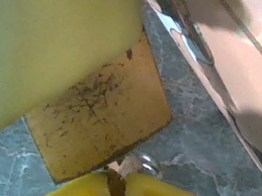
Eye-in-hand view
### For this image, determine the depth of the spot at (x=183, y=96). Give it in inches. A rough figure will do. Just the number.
5

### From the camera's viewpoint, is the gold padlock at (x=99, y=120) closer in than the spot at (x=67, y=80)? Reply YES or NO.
NO.

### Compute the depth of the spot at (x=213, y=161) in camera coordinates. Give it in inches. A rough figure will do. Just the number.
5

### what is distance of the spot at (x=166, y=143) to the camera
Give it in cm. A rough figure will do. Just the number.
12

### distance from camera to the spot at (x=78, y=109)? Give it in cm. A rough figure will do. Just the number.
8

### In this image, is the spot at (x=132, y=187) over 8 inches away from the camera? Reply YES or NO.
NO.

